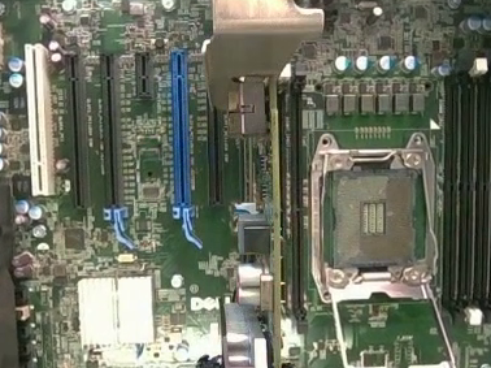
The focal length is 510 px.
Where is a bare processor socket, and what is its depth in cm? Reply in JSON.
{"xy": [372, 217], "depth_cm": 31.3}
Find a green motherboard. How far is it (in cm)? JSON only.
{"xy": [134, 165], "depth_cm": 30.8}
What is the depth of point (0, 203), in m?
0.292
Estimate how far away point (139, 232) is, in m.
0.311
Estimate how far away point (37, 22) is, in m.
0.299
